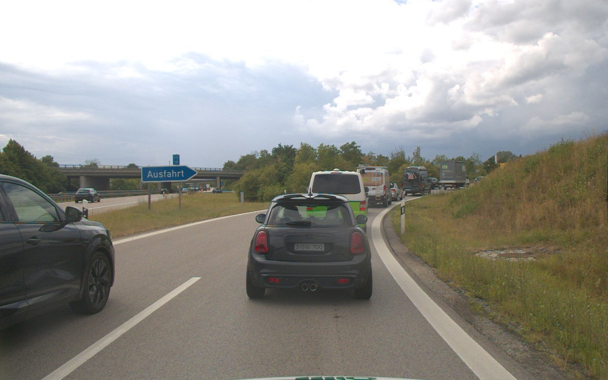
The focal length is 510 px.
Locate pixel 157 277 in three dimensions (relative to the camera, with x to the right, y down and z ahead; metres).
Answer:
(-2.55, 1.45, 8.59)

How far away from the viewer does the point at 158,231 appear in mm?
16600

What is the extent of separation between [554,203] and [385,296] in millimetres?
10255

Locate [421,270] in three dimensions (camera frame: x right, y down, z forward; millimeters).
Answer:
(2194, 1546, 9944)

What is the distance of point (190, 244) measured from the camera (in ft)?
43.7

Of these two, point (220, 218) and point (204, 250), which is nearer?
point (204, 250)

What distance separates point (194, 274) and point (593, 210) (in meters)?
10.0

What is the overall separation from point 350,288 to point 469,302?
1699 mm

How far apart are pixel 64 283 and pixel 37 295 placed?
428 mm

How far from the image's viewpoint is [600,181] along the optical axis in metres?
13.4

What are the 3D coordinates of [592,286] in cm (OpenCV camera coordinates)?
(495, 166, 891)

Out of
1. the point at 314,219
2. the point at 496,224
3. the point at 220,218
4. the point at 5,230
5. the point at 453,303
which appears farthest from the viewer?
the point at 220,218

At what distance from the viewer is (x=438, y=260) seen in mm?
10581

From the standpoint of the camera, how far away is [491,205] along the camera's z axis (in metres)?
21.6

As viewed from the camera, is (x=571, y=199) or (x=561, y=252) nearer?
(x=561, y=252)

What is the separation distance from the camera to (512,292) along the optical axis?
24.1 ft

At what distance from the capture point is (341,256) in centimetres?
670

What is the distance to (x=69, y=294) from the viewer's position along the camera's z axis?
18.3 ft

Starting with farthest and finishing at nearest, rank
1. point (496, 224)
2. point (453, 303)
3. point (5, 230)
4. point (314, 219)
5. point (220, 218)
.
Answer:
point (220, 218)
point (496, 224)
point (314, 219)
point (453, 303)
point (5, 230)

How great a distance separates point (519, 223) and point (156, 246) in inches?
420

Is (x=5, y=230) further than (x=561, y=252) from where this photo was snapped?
No

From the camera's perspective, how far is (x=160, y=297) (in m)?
7.14

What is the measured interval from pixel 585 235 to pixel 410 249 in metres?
4.03
